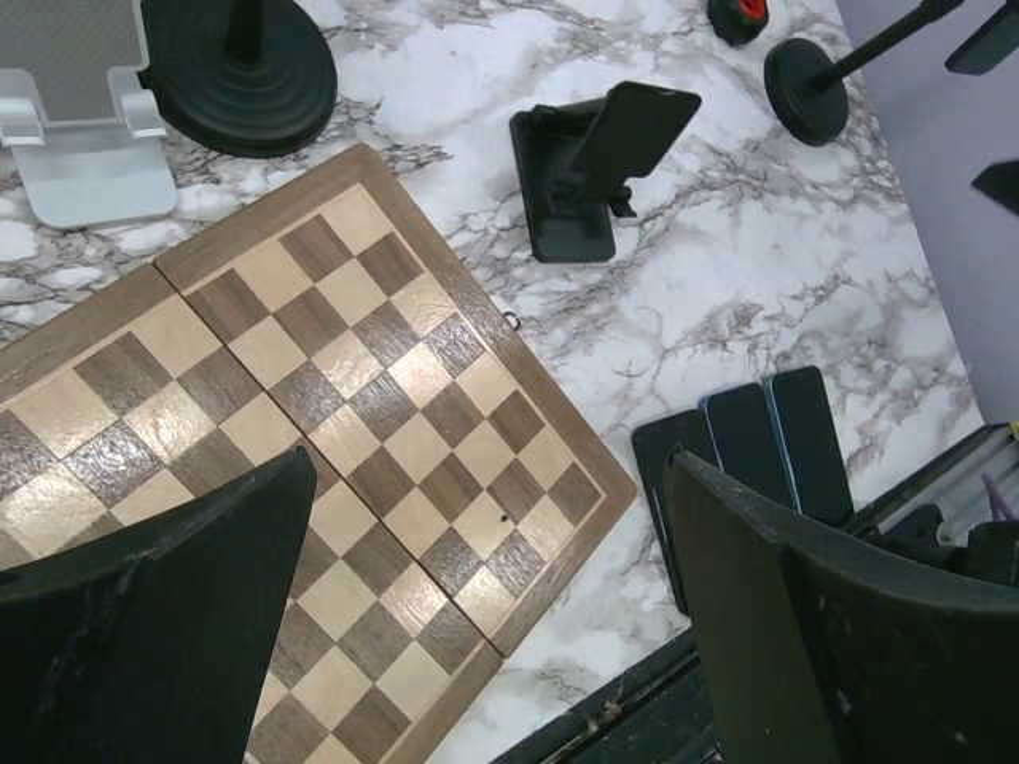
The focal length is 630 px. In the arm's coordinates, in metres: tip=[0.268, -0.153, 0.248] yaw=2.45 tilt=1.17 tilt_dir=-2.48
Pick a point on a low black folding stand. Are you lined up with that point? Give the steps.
Low black folding stand: pixel (558, 198)
Going straight down, the gripper lands at: (319, 508)
Gap right in the image ~ 0.140 m
Gap up in the image ~ 0.211 m
Image right, in the arm's axes = (cos(yaw), sin(yaw)) = (cos(2.45), sin(2.45)) = (-0.770, 0.638)
Image up, in the arm's axes = (-sin(yaw), cos(yaw)) = (-0.638, -0.770)
Move = gap right * image right + gap up * image up = 0.140 * (-0.770, 0.638) + 0.211 * (-0.638, -0.770) = (-0.242, -0.073) m
Target = tip + move = (0.268, -0.153) + (-0.242, -0.073) = (0.026, -0.226) m
Length of the move = sqrt((-0.242)**2 + (-0.073)**2) = 0.253 m
Lined up (within 0.02 m)? 0.253 >= 0.02, so no
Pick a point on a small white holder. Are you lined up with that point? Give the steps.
Small white holder: pixel (78, 136)
Going straight down, the gripper lands at: (319, 508)
Gap right in the image ~ -0.131 m
Gap up in the image ~ 0.177 m
Image right, in the arm's axes = (cos(yaw), sin(yaw)) = (cos(2.45), sin(2.45)) = (-0.770, 0.638)
Image up, in the arm's axes = (-sin(yaw), cos(yaw)) = (-0.638, -0.770)
Move = gap right * image right + gap up * image up = -0.131 * (-0.770, 0.638) + 0.177 * (-0.638, -0.770) = (-0.012, -0.220) m
Target = tip + move = (0.268, -0.153) + (-0.012, -0.220) = (0.256, -0.373) m
Length of the move = sqrt((-0.012)**2 + (-0.220)**2) = 0.220 m
Lined up (within 0.02 m)? 0.220 >= 0.02, so no
